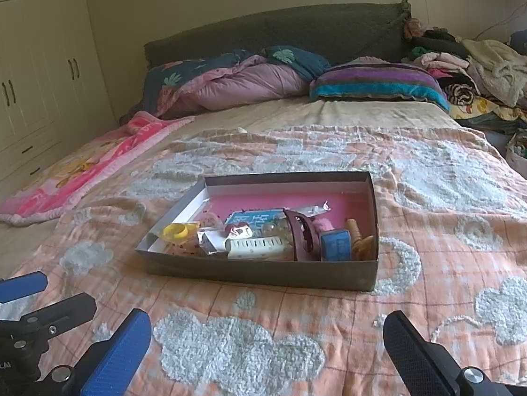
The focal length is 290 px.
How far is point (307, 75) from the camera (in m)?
1.273
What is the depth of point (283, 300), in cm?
30.4
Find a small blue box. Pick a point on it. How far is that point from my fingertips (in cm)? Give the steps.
Where the fingertips would meet: pixel (269, 312), depth ≈ 12.9 cm
Small blue box: pixel (335, 241), depth ≈ 29.9 cm
Forward = object depth − fingertip depth = 29.9 − 12.9 = 17.0 cm
Right of the fingertips ≈ 7.1 cm
Down from the fingertips ≈ -2.8 cm
Distance = √(forward² + right² + down²) = √(17.0² + 7.1² + (-2.8)²) = 18.6 cm
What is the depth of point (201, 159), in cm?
72.5
